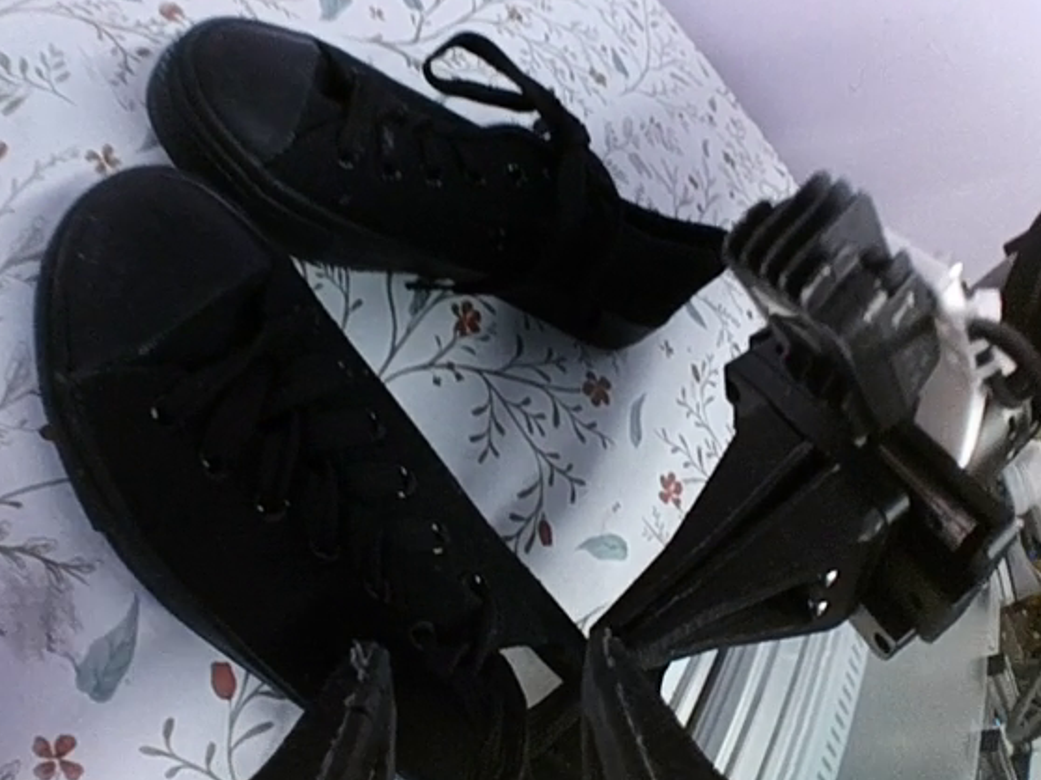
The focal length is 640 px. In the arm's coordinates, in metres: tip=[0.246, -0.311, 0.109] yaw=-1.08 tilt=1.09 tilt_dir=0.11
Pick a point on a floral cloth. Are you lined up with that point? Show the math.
Floral cloth: at (51, 683)
Spot straight below the gripper: (328, 663)
Offset right in the image ≈ -0.067 m
Offset up in the image ≈ -0.017 m
Image right, in the arm's axes = (cos(yaw), sin(yaw)) = (cos(-1.08), sin(-1.08)) = (0.471, -0.882)
Image up, in the arm's axes = (-sin(yaw), cos(yaw)) = (0.882, 0.471)
Move = offset right × image right + offset up × image up = -0.067 × (0.471, -0.882) + (-0.017) × (0.882, 0.471) = (-0.047, 0.051) m
Target = tip + move = (0.246, -0.311) + (-0.047, 0.051) = (0.199, -0.260) m
Distance to move = √((-0.047)² + 0.051²) = 0.069 m
Lined up (within 0.02 m)? 0.069 ≥ 0.02, so no
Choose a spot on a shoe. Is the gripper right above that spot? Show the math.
Shoe: at (353, 170)
Spot straight below the gripper: (328, 663)
Offset right in the image ≈ -0.014 m (measured parallel to the ground, though from here the point appears right of the landing spot)
Offset up in the image ≈ 0.146 m
Image right, in the arm's axes = (cos(yaw), sin(yaw)) = (cos(-1.08), sin(-1.08)) = (0.471, -0.882)
Image up, in the arm's axes = (-sin(yaw), cos(yaw)) = (0.882, 0.471)
Move = offset right × image right + offset up × image up = -0.014 × (0.471, -0.882) + 0.146 × (0.882, 0.471) = (0.122, 0.081) m
Target = tip + move = (0.246, -0.311) + (0.122, 0.081) = (0.368, -0.230) m
Distance to move = √(0.122² + 0.081²) = 0.146 m
Lined up (within 0.02 m)? 0.146 ≥ 0.02, so no
